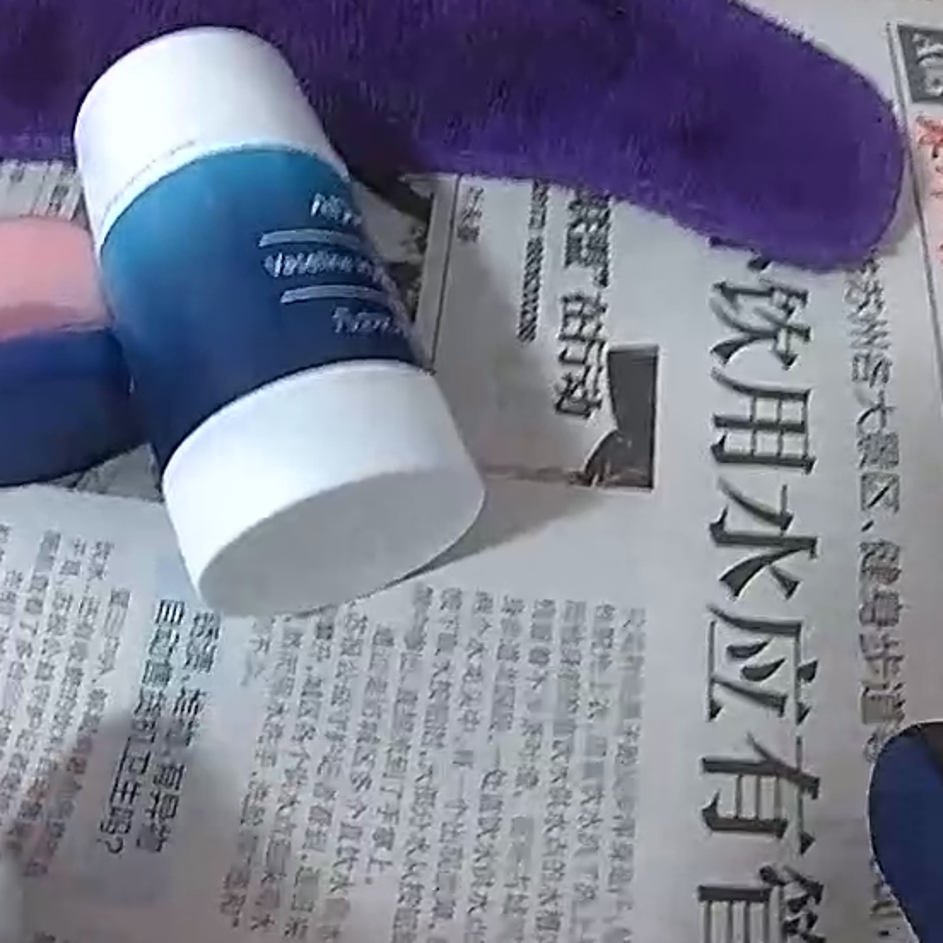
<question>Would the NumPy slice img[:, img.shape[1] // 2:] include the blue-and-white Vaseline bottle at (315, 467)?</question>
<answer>no</answer>
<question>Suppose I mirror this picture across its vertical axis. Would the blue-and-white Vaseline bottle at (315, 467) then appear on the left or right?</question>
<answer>right</answer>
